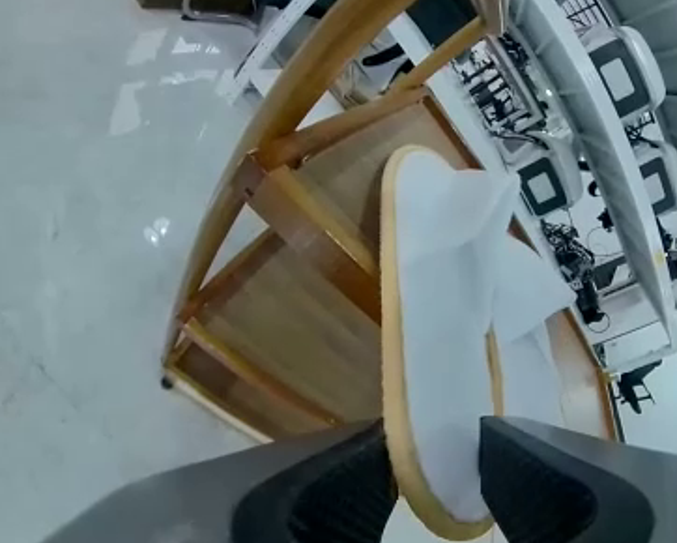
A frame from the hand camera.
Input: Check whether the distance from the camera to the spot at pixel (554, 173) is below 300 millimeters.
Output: no
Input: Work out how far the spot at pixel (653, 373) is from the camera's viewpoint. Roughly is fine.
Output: I'd estimate 2534 millimeters.
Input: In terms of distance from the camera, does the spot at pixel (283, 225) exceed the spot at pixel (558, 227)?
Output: no
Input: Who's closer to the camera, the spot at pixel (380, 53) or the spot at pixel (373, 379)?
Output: That's the spot at pixel (373, 379).
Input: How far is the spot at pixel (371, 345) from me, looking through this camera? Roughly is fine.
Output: Approximately 400 millimeters.
